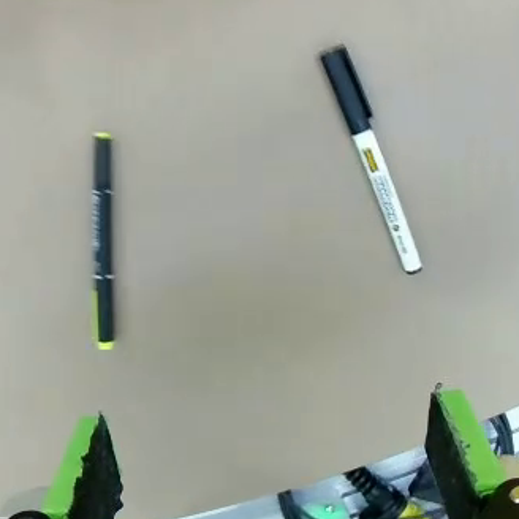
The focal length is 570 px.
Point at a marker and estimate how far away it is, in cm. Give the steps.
Pixel: (344, 81)
Endpoints: (331, 49), (419, 269)
Span in pixels = sqrt((419 - 331)^2 + (269 - 49)^2) = 237 px
Actual span ≈ 13.7 cm
Depth = focal length * actual span / span in pixels = 570 * 13.7 / 237 = 32.9 cm
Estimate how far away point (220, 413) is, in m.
0.36
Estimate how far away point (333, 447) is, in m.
0.36
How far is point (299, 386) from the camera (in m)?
0.35
